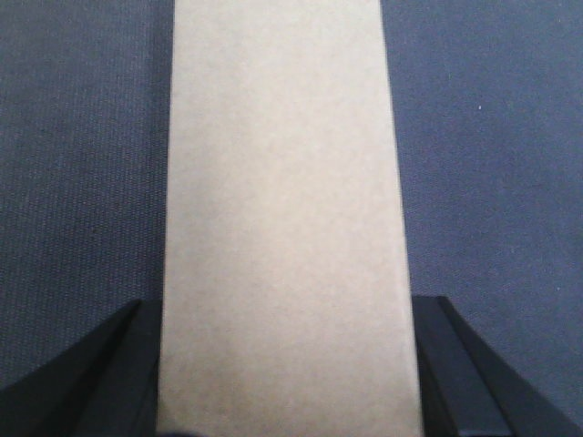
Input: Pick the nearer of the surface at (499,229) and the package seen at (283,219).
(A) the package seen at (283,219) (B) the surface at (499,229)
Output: A
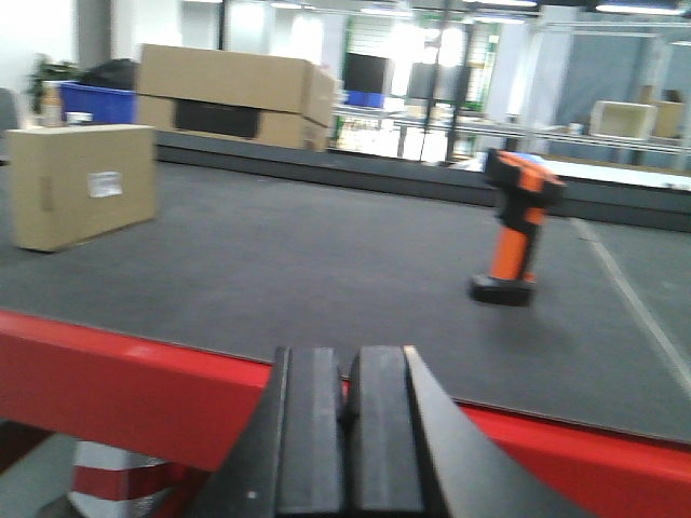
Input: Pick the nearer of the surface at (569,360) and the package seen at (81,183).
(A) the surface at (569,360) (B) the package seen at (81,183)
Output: A
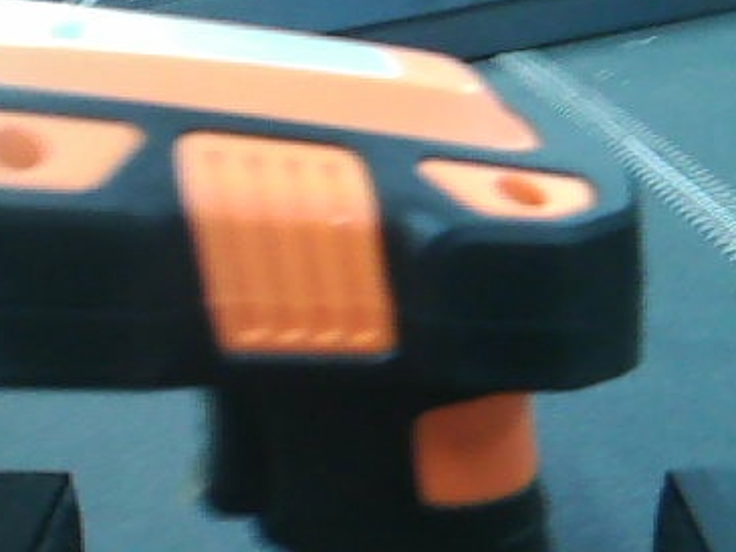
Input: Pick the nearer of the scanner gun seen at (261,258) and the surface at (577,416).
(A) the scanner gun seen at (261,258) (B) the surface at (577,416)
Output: A
